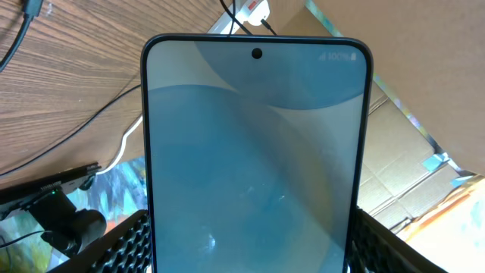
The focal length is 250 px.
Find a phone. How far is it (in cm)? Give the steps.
Position in the image: (256, 99)
Opposite edges: (146, 152), (361, 156)
Size in the image = √((361 - 146)² + (156 - 152)²) = 215 px
True size ≈ 7.3 cm
Distance from the camera = focal length × true size / size in the image = 250 × 7.3 / 215 = 8.5 cm
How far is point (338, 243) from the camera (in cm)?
9.0
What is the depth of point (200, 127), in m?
0.082
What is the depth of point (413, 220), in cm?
88.8
